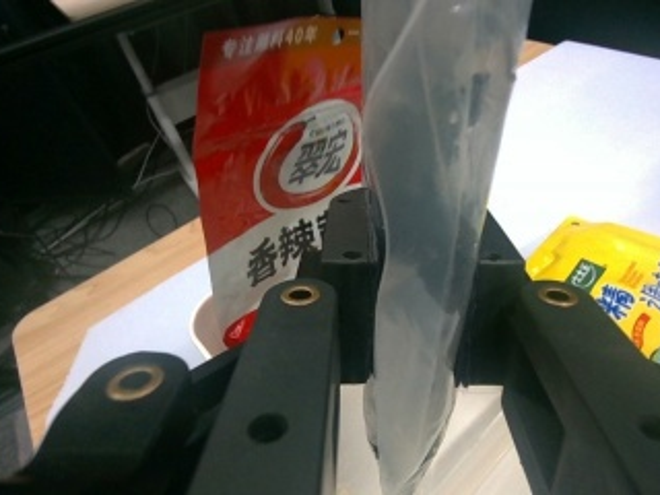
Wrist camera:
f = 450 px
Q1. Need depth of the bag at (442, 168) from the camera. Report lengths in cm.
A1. 7 cm

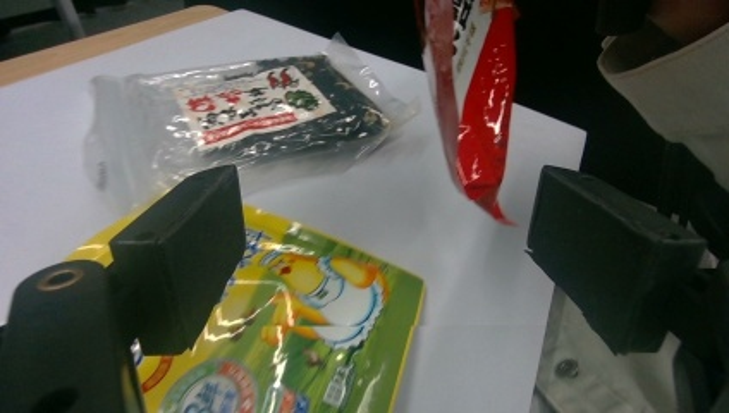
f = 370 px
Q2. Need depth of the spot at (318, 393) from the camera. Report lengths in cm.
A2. 17 cm

